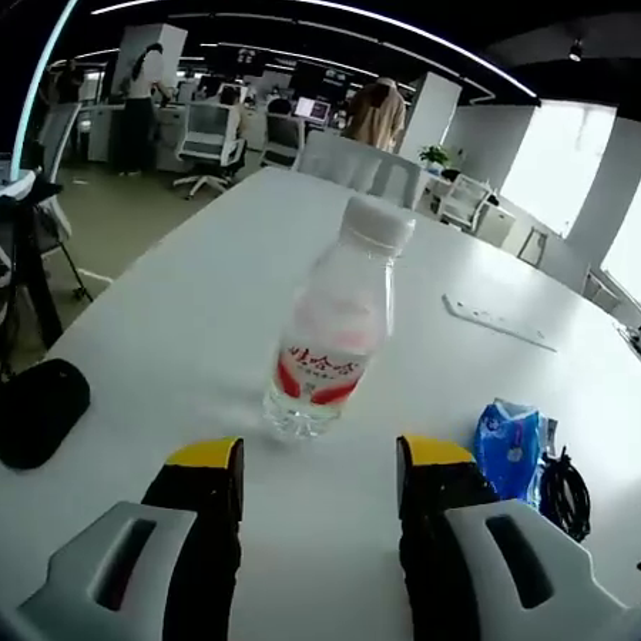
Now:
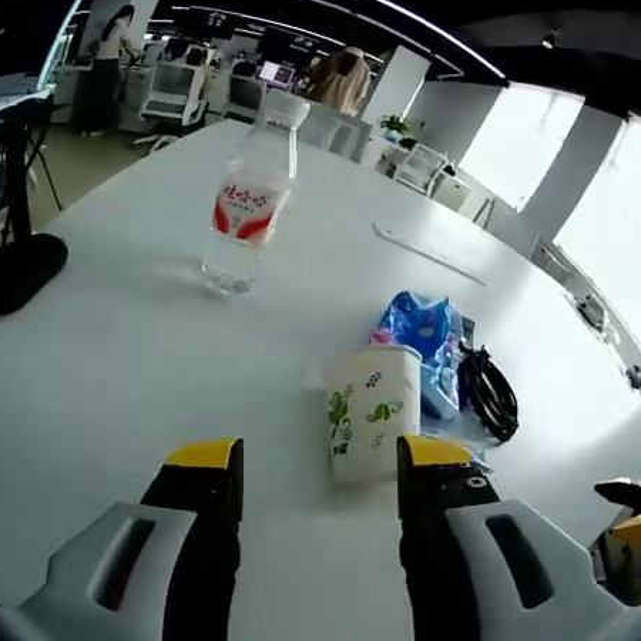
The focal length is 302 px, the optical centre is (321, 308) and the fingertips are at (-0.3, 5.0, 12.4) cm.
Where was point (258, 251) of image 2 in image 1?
[338, 410]
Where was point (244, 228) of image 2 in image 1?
[321, 395]
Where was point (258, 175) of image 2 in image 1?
[341, 334]
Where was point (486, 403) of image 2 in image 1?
[564, 517]
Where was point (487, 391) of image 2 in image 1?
[567, 503]
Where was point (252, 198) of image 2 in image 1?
[334, 366]
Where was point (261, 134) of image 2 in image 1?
[338, 252]
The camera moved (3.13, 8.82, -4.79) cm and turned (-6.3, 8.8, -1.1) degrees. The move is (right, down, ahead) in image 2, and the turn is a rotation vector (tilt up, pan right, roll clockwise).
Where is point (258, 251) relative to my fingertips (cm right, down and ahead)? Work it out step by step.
In image 1: (338, 410)
Lens distortion: small
Without the rotation = (338, 410) rotated by (6.3, -8.8, 1.1) degrees = (290, 374)
Parallax in y = 374 - 251 = 123 px
Pixels from centre = 374 - 308 = 66 px
Depth = (focal length · move down - pixels from centre · move ahead) / parallax = (302 · 8.82 - 66 · (-4.79)) / 123 = (2663.64 - (-316.14)) / 123 = 2979.78 / 123 = 24.2 cm
Right of the camera ≈ -5.2 cm
Down from the camera ≈ -4.7 cm
From the fingertips = (right, down, depth) - fingertips = (-5.2, -4.7, 24.2) - (-0.3, 5.0, 12.4) = (-4.9, -9.7, 11.8) cm
Would closing now pinch that exact spot? no
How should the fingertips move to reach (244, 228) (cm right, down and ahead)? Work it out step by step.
In image 1: (321, 395)
Lens distortion: small
Without the rotation = (321, 395) rotated by (6.3, -8.8, 1.1) degrees = (273, 360)
Parallax in y = 360 - 228 = 132 px
Pixels from centre = 360 - 308 = 52 px
Depth = (focal length · move down - pixels from centre · move ahead) / parallax = (302 · 8.82 - 52 · (-4.79)) / 132 = (2663.64 - (-249.08)) / 132 = 2912.72 / 132 = 22.1 cm
Right of the camera ≈ -5.9 cm
Down from the camera ≈ -6.1 cm
From the fingertips = (right, down, depth) - fingertips = (-5.9, -6.1, 22.1) - (-0.3, 5.0, 12.4) = (-5.6, -11.1, 9.7) cm
Would closing now pinch that exact spot? no
